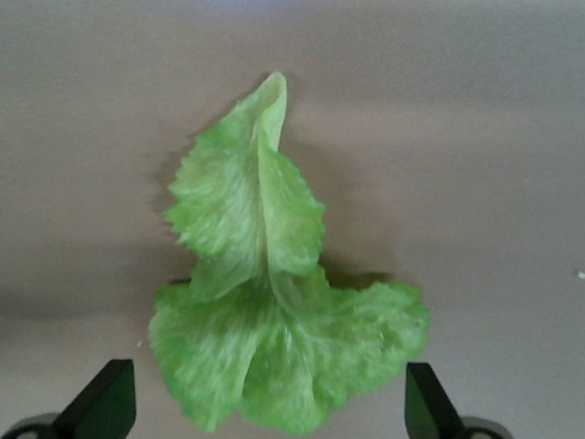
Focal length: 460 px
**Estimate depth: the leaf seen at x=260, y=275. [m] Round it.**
0.19

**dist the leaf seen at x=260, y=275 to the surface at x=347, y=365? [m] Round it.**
0.07

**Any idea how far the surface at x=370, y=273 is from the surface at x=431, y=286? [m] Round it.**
0.03

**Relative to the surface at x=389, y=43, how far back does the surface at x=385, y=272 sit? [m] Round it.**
0.05

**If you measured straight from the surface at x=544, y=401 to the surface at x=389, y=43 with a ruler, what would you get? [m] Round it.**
0.22

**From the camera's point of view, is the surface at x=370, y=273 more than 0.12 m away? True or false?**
True

